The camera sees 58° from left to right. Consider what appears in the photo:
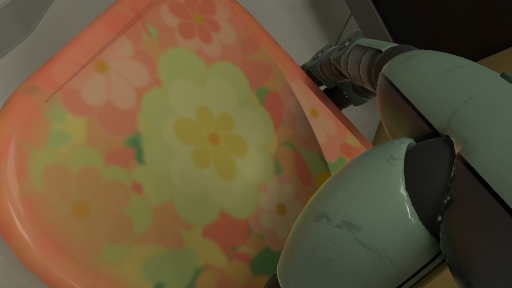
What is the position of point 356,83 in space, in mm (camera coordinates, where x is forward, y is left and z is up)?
(158, -34, 21)

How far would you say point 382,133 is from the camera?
1.162ft

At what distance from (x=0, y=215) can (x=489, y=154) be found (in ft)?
0.317

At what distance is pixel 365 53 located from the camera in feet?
0.431

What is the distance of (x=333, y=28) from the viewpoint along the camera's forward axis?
14.43 inches

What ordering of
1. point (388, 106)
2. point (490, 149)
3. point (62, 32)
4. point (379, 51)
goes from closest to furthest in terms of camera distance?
1. point (490, 149)
2. point (388, 106)
3. point (379, 51)
4. point (62, 32)

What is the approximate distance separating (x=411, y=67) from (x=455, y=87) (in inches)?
0.63

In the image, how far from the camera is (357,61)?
0.444 feet

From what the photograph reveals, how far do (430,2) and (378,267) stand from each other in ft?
0.731

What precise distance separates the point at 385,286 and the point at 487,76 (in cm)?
4.3

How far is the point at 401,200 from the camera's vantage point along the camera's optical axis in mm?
75

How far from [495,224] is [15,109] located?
101mm

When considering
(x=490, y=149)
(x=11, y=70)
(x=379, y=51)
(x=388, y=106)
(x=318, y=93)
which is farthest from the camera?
(x=11, y=70)

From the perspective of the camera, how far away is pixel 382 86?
0.105 metres

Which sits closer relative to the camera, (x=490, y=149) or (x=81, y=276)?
(x=490, y=149)

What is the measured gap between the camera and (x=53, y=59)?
119 millimetres

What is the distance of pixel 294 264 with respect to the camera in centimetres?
8.8

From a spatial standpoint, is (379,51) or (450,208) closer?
(450,208)

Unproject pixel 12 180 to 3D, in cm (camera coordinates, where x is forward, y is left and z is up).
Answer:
(10.3, 5.4, -0.8)

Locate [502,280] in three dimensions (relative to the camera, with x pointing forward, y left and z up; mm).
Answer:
(58, -31, -17)

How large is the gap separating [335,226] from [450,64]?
0.042 metres

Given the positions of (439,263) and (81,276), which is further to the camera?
(81,276)

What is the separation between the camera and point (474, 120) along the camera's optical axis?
75mm
